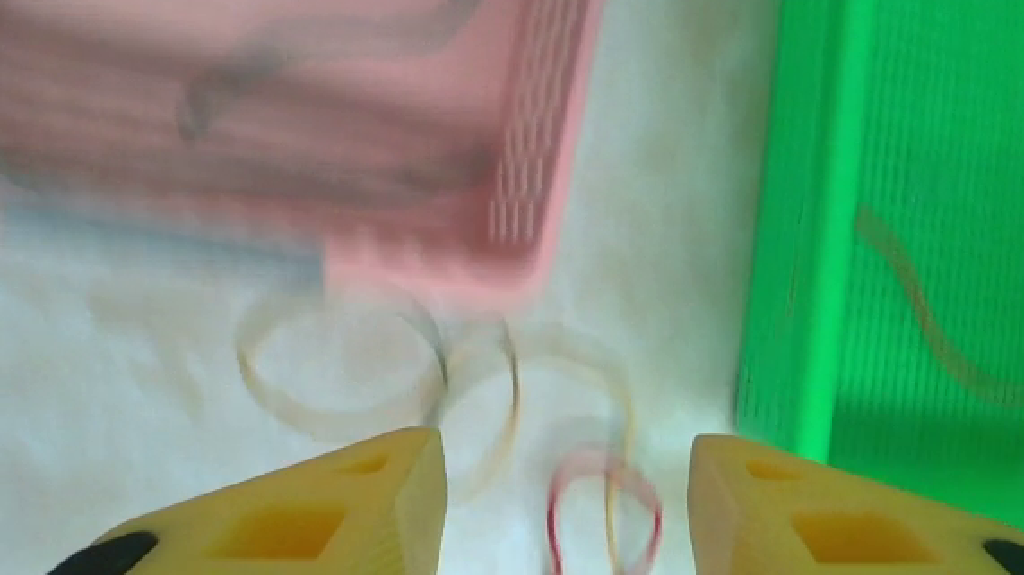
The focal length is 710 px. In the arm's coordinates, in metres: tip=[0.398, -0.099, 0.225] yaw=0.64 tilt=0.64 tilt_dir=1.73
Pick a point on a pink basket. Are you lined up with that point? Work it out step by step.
Pink basket: pixel (300, 0)
Where the gripper would land if lowered vertically: (403, 340)
Gap right in the picture ~ -0.044 m
Gap up in the picture ~ 0.130 m
Picture right, in the arm's axes = (cos(yaw), sin(yaw)) = (cos(0.64), sin(0.64)) = (0.802, 0.597)
Picture up, in the arm's axes = (-sin(yaw), cos(yaw)) = (-0.597, 0.802)
Move = gap right * picture right + gap up * picture up = -0.044 * (0.802, 0.597) + 0.130 * (-0.597, 0.802) = (-0.113, 0.078) m
New position = tip + move = (0.398, -0.099) + (-0.113, 0.078) = (0.285, -0.021) m
Distance to move = sqrt((-0.113)**2 + 0.078**2) = 0.137 m
Lined up (within 0.02 m)? 0.137 >= 0.02, so no
